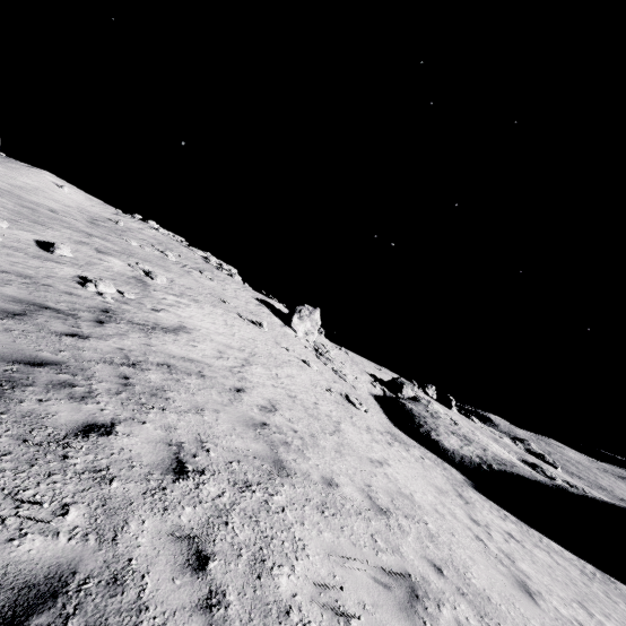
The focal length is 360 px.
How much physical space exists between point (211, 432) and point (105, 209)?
38.3 m

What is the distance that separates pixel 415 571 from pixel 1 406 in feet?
17.9

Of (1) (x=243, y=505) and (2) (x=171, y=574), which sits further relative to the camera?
(1) (x=243, y=505)

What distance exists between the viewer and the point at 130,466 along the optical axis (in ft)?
12.4

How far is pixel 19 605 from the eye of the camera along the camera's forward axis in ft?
6.66

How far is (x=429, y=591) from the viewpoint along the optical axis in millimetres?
4646

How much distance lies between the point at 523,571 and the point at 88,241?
22.5 metres

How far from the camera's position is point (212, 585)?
9.22ft

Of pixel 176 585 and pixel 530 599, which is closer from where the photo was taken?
pixel 176 585

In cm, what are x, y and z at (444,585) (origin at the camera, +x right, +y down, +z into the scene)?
(181, 376, 503)

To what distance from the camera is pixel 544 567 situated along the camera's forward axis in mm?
10056

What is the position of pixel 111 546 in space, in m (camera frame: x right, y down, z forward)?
(-1.52, 1.76, 2.70)

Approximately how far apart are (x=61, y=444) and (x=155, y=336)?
25.9 ft

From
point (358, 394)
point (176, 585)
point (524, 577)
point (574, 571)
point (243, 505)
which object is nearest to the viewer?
point (176, 585)

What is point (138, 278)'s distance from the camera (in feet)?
58.5

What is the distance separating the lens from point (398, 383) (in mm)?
39905

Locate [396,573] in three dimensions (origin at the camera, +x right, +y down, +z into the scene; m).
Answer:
(1.05, 3.30, 4.62)

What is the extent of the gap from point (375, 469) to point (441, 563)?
376 centimetres

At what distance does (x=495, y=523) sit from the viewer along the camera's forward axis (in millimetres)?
12763

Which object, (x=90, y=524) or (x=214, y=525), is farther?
(x=214, y=525)

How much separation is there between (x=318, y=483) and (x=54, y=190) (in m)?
35.6

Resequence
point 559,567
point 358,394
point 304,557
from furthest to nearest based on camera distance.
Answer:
point 358,394 > point 559,567 > point 304,557

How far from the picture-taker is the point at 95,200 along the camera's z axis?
39.3 metres
